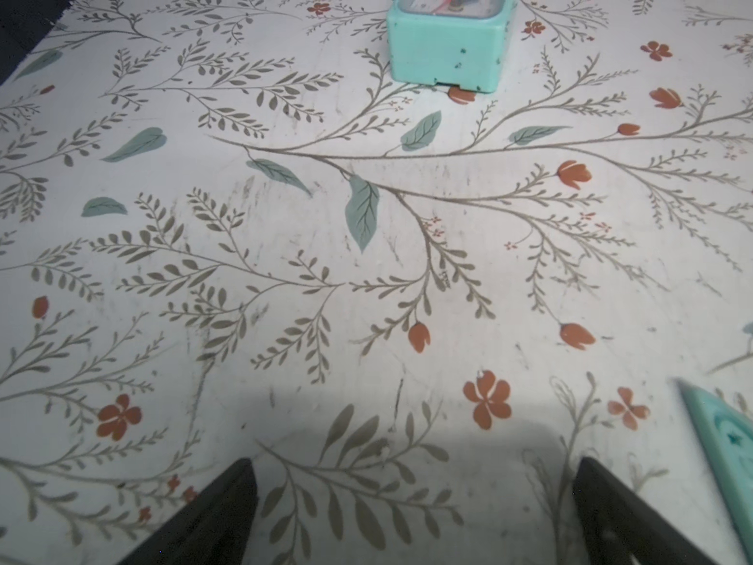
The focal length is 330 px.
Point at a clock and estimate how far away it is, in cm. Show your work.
Position in the image: (447, 37)
Endpoints: (389, 46), (506, 46)
Apparent size = 506 − 389 = 117 px
Actual size ≈ 5.9 cm
Distance from the camera = focal length × actual size / apparent size = 330 × 5.9 / 117 = 16.6 cm
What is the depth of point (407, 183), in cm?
15.1
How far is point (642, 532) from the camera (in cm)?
6.7
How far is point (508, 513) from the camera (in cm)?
9.5
